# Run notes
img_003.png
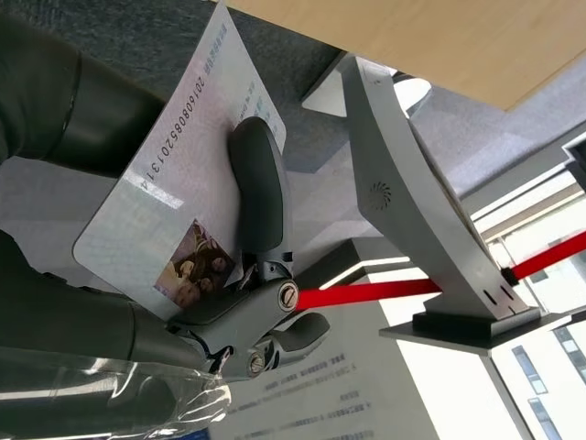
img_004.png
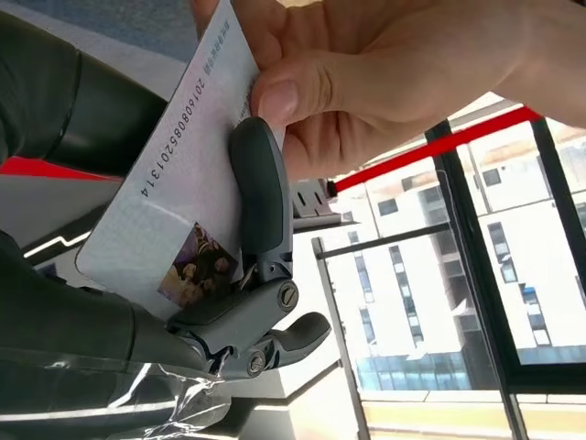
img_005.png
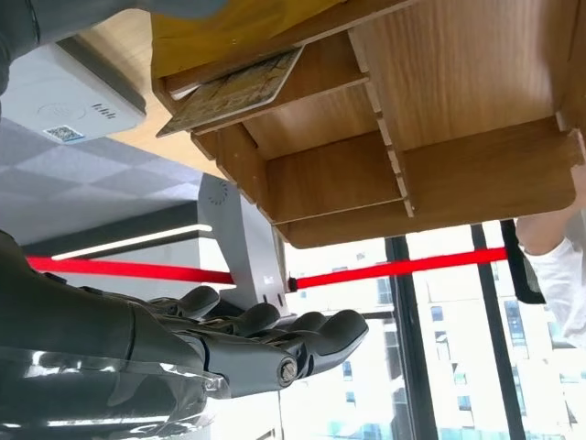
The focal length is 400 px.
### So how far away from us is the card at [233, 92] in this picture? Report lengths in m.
0.16 metres or so.

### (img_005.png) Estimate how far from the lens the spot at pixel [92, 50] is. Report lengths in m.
About 0.25 metres.

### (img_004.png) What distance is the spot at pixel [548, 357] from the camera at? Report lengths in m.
It's roughly 3.10 metres from the lens.

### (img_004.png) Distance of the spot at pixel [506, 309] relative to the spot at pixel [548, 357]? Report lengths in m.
Just about 0.42 metres.

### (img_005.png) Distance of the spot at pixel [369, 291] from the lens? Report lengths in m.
It's 3.77 metres away.

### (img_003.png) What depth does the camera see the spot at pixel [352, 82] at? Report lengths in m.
It's about 1.37 metres away.

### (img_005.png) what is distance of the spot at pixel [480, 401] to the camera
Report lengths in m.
The depth is 3.28 metres.

